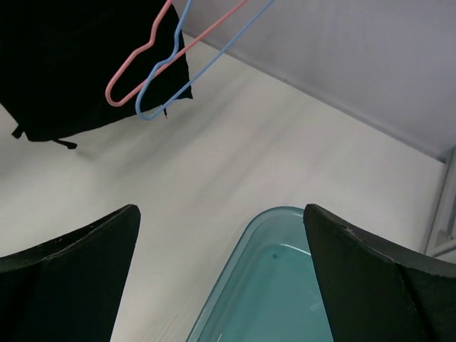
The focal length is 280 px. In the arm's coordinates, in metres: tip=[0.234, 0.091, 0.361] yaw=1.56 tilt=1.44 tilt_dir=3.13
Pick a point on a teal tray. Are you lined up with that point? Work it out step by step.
Teal tray: at (265, 298)
Spot straight below the gripper: (216, 296)
Error right in the picture ≈ 0.081 m
Error up in the picture ≈ 0.009 m
Picture right, in the arm's axes = (cos(yaw), sin(yaw)) = (cos(1.56), sin(1.56)) = (0.011, 1.000)
Picture up, in the arm's axes = (-sin(yaw), cos(yaw)) = (-1.000, 0.011)
Move = error right · picture right + error up · picture up = 0.081 · (0.011, 1.000) + 0.009 · (-1.000, 0.011) = (-0.008, 0.081) m
Goal = tip + move = (0.234, 0.091) + (-0.008, 0.081) = (0.226, 0.172) m
Distance to move = √((-0.008)² + 0.081²) = 0.081 m
Lined up (within 0.02 m)? 0.081 ≥ 0.02, so no
